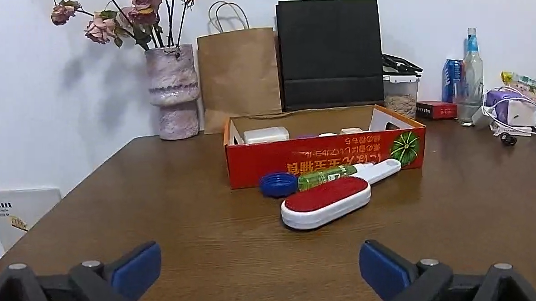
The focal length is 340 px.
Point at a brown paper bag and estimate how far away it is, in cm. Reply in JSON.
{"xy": [236, 62], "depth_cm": 85.5}
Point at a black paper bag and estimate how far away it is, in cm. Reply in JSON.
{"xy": [329, 41], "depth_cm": 79.0}
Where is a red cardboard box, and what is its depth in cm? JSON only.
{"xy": [392, 135], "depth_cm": 51.4}
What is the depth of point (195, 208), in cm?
47.0
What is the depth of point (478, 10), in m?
0.840
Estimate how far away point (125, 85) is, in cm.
93.2
